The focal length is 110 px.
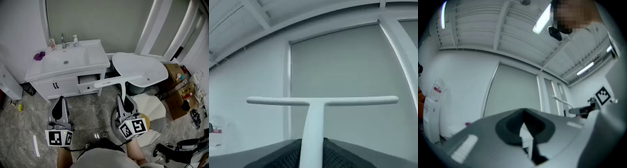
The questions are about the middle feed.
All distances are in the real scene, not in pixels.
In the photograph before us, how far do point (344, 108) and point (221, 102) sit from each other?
219.4 cm

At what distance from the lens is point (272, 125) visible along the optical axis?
115.0 cm

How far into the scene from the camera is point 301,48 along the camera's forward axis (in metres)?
1.690

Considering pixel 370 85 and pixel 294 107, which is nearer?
pixel 370 85

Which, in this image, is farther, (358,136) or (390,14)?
(390,14)

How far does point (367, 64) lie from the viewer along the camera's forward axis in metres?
1.270

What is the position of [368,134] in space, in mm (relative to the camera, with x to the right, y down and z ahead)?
(585, 535, 977)

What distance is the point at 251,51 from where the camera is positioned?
6.096ft

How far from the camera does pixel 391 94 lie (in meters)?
1.050

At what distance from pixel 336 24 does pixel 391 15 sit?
940 millimetres

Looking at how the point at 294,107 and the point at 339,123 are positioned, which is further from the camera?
the point at 294,107

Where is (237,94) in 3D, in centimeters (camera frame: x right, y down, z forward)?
(-128.4, 16.7, 154.8)

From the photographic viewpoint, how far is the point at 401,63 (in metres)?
1.123

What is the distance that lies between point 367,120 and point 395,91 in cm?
48.0

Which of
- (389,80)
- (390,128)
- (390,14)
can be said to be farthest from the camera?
(390,14)

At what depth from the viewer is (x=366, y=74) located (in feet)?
4.021

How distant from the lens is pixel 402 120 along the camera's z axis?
915mm

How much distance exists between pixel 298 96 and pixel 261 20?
134.1cm

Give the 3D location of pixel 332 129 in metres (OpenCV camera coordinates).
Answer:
(0.210, 0.510, 1.107)

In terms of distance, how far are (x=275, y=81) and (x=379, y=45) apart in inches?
60.67

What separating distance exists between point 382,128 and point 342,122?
0.440 m

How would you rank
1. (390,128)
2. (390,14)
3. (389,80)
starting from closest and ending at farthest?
(390,128) < (389,80) < (390,14)

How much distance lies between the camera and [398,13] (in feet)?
4.198
